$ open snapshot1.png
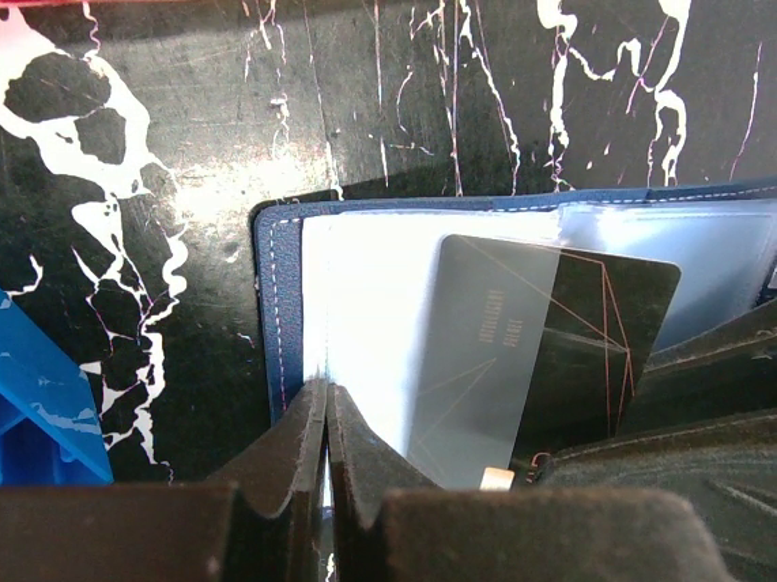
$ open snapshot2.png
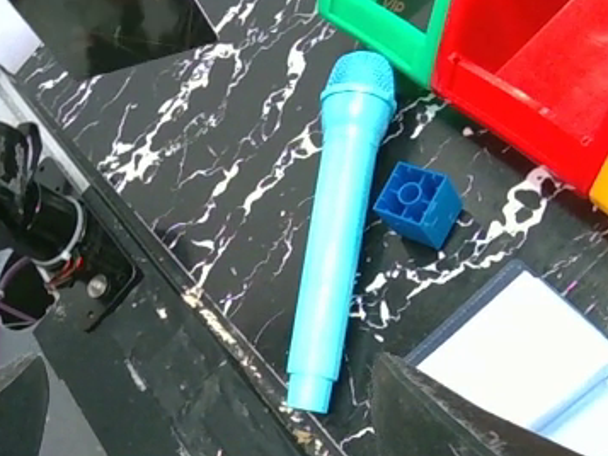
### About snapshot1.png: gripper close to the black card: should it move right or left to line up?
right

